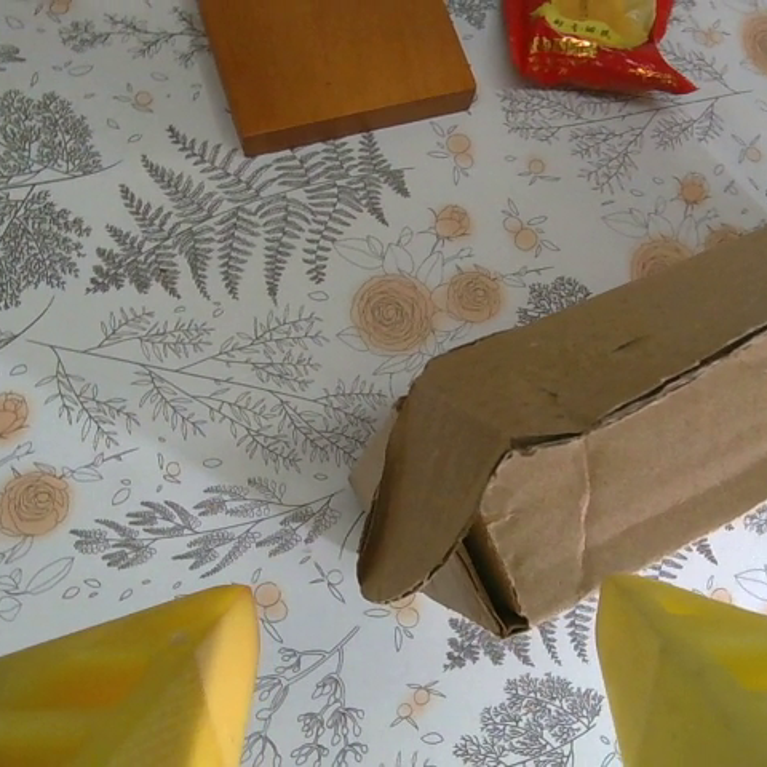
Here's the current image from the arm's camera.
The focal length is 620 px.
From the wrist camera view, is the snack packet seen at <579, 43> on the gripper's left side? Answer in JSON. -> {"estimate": false}
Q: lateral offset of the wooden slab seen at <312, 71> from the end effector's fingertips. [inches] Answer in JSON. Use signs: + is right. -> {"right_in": -2.1}
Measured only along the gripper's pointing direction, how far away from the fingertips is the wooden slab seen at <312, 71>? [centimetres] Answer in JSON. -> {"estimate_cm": 26.3}
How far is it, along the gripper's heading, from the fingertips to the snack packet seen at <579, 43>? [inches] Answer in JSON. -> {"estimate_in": 11.5}
